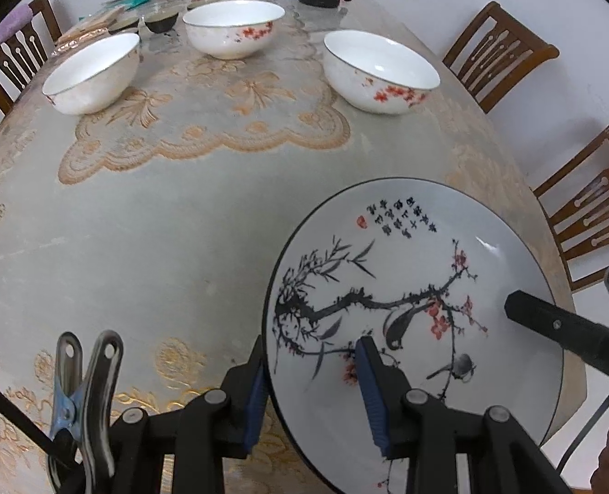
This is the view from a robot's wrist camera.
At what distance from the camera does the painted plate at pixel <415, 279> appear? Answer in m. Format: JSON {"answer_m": 0.146}
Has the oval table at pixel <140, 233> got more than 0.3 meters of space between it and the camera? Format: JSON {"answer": false}
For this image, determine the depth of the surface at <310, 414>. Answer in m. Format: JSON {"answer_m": 0.103}
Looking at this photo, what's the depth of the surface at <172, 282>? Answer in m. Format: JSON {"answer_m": 0.173}
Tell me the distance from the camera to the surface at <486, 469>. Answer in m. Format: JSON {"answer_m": 0.044}
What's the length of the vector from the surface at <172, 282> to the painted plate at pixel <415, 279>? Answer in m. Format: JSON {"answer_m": 0.153}
